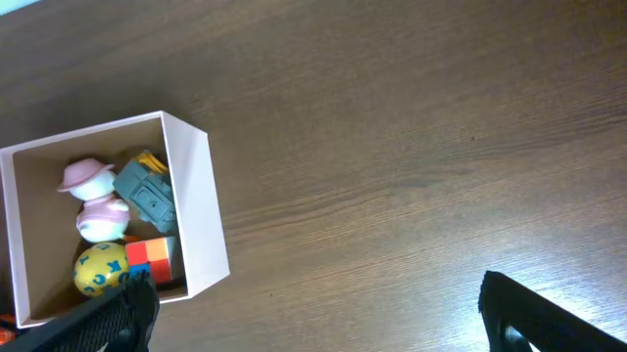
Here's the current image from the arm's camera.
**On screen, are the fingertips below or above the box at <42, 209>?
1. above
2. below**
2.

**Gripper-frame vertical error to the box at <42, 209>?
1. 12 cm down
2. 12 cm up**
1.

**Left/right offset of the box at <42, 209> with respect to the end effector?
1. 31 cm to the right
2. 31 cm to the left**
2.

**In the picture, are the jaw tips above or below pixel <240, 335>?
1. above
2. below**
1.

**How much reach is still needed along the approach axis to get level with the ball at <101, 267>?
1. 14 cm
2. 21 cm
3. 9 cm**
2.

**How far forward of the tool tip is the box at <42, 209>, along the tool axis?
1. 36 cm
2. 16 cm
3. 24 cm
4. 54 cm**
3.

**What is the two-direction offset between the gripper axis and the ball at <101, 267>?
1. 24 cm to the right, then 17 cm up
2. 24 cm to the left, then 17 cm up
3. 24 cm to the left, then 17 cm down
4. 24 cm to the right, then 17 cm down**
3.

